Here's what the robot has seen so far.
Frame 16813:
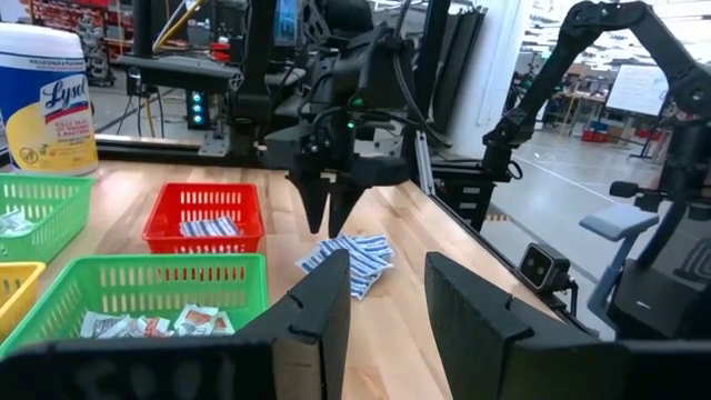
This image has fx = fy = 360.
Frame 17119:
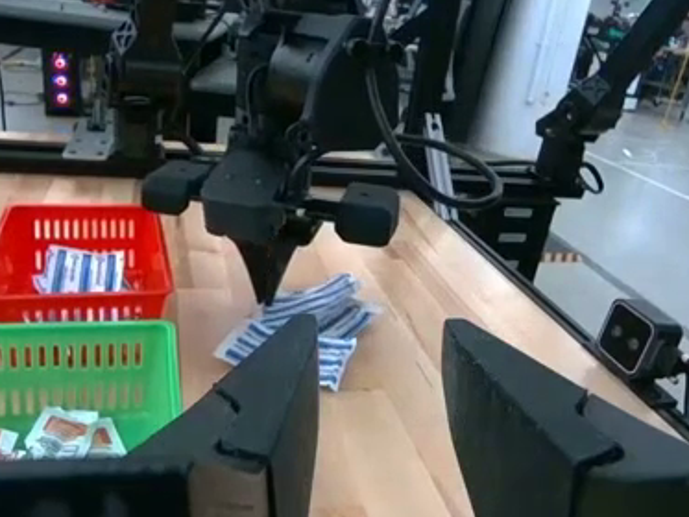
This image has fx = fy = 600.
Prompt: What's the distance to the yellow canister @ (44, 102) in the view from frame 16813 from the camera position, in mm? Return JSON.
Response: {"result_mm": 490}

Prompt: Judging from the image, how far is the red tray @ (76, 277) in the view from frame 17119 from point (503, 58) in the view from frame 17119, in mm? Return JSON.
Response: {"result_mm": 3308}

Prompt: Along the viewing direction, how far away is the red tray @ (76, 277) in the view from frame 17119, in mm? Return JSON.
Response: {"result_mm": 415}

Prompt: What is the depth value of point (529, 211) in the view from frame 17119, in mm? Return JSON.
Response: {"result_mm": 825}

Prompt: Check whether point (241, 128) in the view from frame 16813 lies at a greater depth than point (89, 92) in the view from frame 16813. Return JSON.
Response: {"result": true}

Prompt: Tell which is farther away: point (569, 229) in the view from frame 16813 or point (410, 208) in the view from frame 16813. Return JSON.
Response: {"result": "point (569, 229) in the view from frame 16813"}

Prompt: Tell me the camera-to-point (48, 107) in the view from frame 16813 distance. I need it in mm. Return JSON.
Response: {"result_mm": 493}

